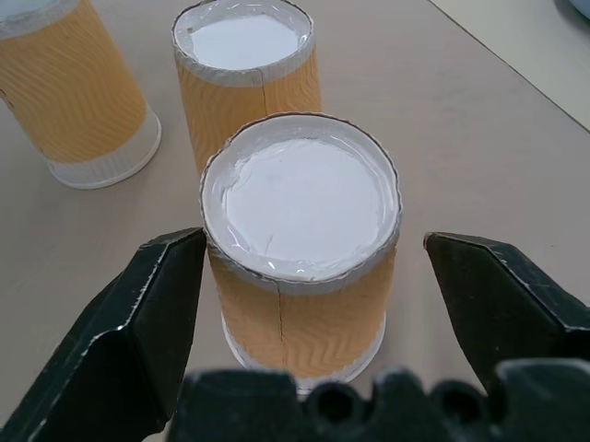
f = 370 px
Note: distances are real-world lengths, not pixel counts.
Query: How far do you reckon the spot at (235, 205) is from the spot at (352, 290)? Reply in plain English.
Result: The segment joining the spot at (235, 205) and the spot at (352, 290) has a length of 3.7 cm.
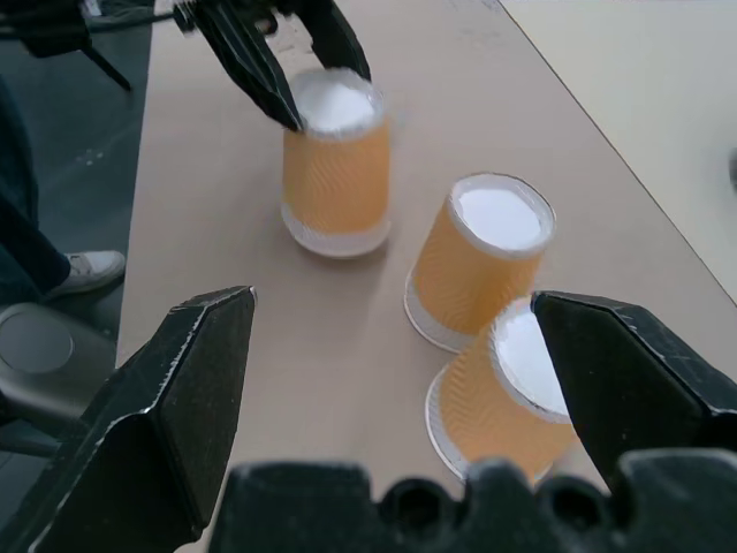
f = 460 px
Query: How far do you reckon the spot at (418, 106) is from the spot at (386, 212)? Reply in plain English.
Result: The segment joining the spot at (418, 106) and the spot at (386, 212) has a length of 17.7 cm.
